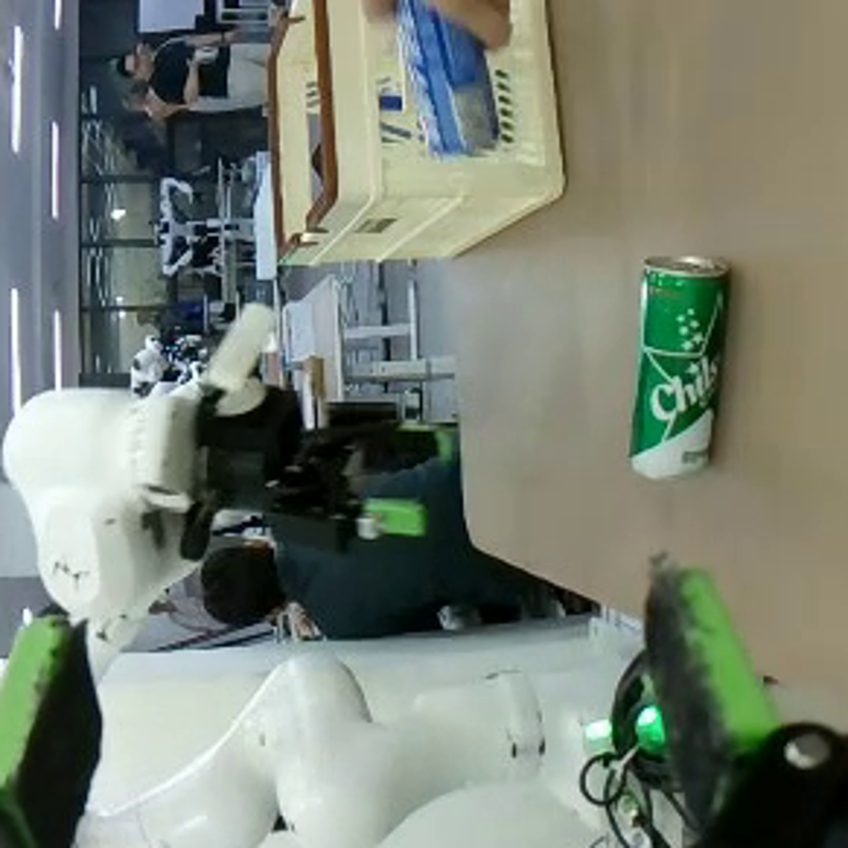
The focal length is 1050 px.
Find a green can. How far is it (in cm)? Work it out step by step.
Position in the image: (683, 371)
Edge pixels: (636, 365), (721, 371)
Size in the image = √((721 - 636)² + (371 - 365)²) = 85 px
Actual size ≈ 5.3 cm
Distance from the camera = focal length · actual size / size in the image = 1050 · 5.3 / 85 = 65.5 cm
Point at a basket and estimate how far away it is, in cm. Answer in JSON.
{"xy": [444, 185], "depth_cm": 85.3}
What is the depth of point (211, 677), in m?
1.773
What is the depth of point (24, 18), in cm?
497.7
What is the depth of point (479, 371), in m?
1.152
